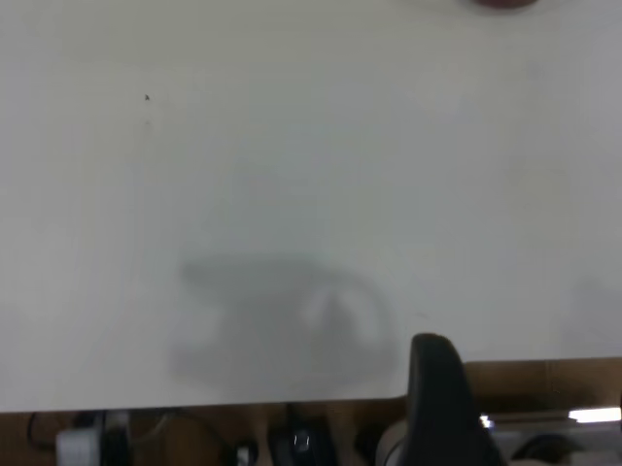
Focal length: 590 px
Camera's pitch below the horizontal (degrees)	86
